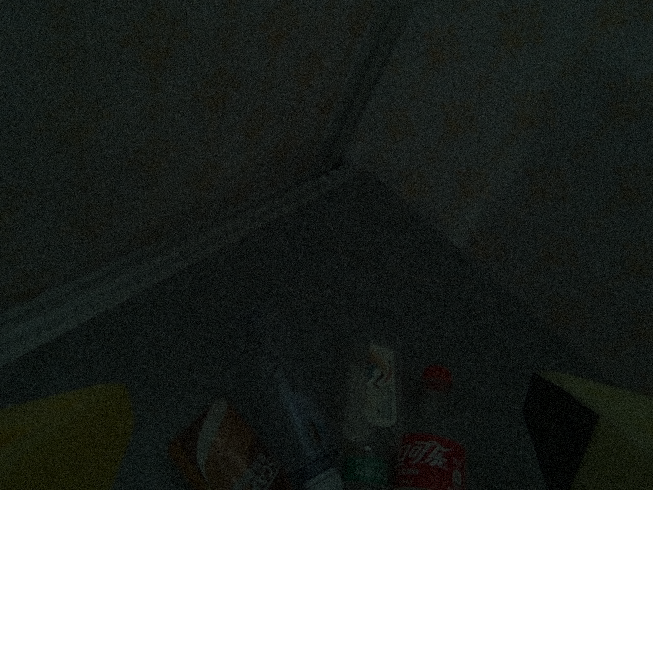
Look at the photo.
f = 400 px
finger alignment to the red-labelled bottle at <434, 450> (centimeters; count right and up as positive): [+10, -24]
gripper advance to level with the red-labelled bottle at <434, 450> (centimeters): 17
